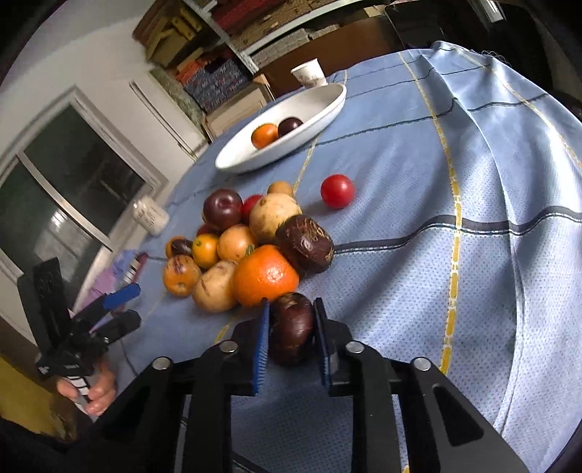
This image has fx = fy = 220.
Quick check: how far is the spot at x=446, y=168 from the spot at x=273, y=201 (mm)? A rough figure will do. Digits only.
140
Report the depth value at the spot at x=357, y=82. Give it in mm. A rough figure will do. Digits only.
369
How far is the spot at x=446, y=168 from me, looking through this camera (mm)? A rough figure will do. Digits only.
132
Estimate the distance from the camera to the spot at x=293, y=201. Give it in mm. A rough figure will do. Digits only.
181
Along the viewing direction, how far away is the spot at x=103, y=258 (mm)? A rough figure will do. Digits only.
1040
quick q: the spot at x=273, y=201 farther from cam than the spot at x=390, y=381?
yes
Give me the depth of the spot at x=167, y=369. Give it in mm. A rough figure will do. Digits only.
61
Tell me how far it is between the spot at x=103, y=258 and the spot at x=390, y=381. Give it in mm. A rough figure will do. Digits only.
1566
